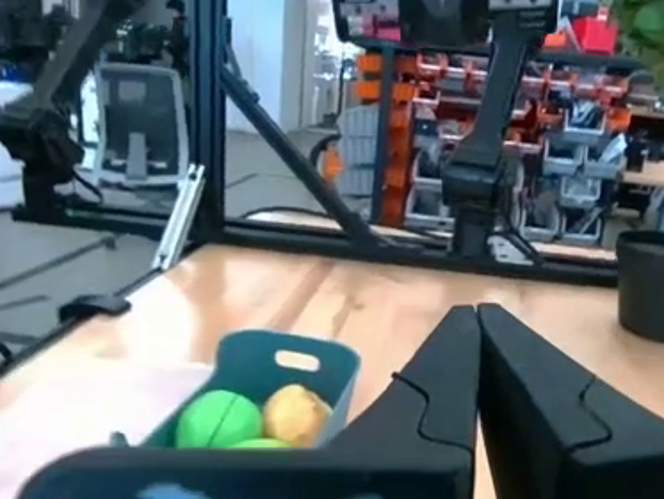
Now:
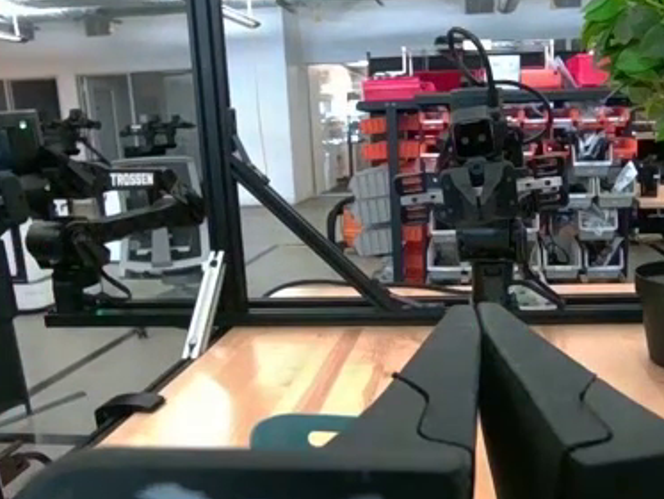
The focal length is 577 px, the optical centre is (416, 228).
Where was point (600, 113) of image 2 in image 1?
[599, 80]
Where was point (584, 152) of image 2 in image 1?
[577, 118]
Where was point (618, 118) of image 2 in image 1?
[616, 88]
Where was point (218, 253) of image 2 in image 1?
[198, 167]
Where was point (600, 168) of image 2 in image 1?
[591, 136]
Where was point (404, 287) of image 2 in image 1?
[384, 226]
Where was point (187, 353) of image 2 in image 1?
[157, 264]
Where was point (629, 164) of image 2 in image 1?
[619, 136]
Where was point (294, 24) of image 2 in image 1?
out of view
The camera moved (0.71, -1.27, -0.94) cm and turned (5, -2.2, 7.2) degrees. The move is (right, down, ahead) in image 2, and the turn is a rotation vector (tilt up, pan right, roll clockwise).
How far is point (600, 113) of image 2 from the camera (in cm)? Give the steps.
Match in image 1: (599, 80)
Lens distortion: small
With the camera's turn undone = (599, 80) rotated by (-5, 2.2, -7.2) degrees = (603, 108)
Shift in y = 108 - 113 = -5 px, too small to triangulate
Depth by eye: about 217.8 cm
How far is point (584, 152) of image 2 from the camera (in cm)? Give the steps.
Match in image 1: (577, 118)
Lens distortion: small
With the camera's turn undone = (577, 118) rotated by (-5, 2.2, -7.2) degrees = (587, 148)
Shift in y = 148 - 152 = -4 px, too small to triangulate
Depth by eye: about 218.0 cm
